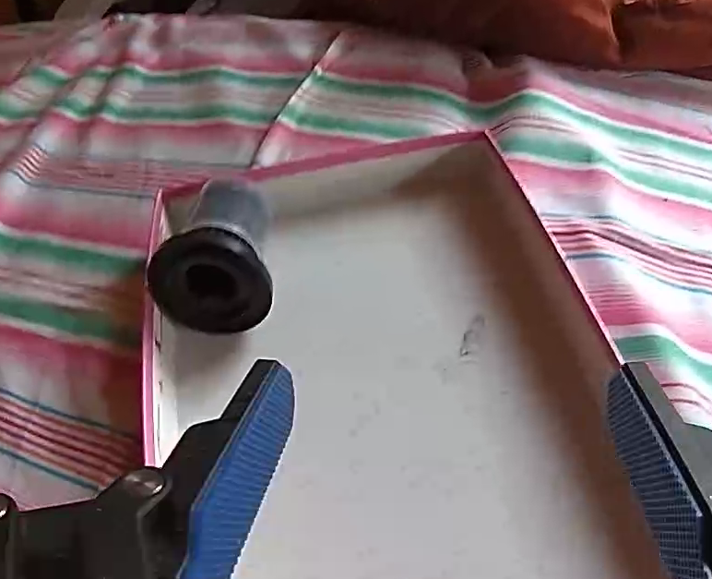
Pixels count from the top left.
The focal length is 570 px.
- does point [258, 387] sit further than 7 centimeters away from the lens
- yes
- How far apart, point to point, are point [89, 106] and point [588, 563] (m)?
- about 0.461 meters
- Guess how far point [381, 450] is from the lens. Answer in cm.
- about 23.3 centimeters
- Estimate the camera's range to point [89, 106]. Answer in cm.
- about 41.7 centimeters
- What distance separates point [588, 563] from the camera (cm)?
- about 19.2 centimeters
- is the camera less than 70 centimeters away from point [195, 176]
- yes
